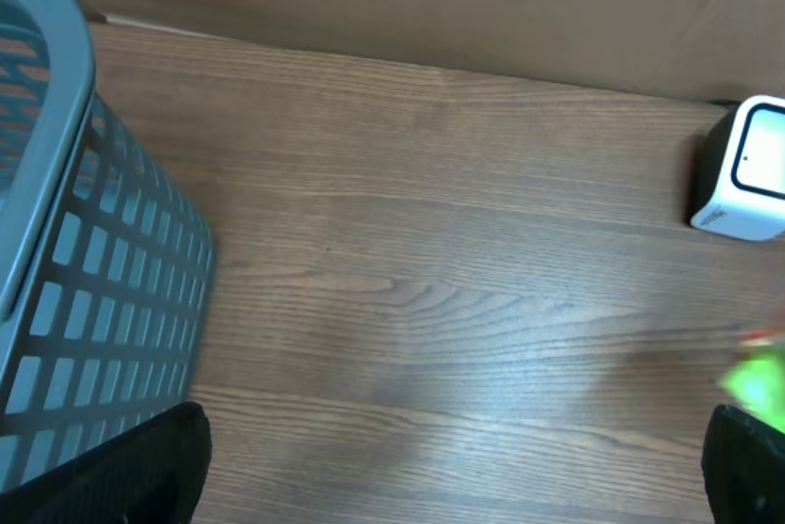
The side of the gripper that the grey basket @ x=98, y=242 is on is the left.
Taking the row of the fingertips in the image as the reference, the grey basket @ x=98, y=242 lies above it.
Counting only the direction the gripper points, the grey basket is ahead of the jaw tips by 18.0 centimetres.
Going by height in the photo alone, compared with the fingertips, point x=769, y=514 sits lower.
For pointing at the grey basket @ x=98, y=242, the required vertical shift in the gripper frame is down.
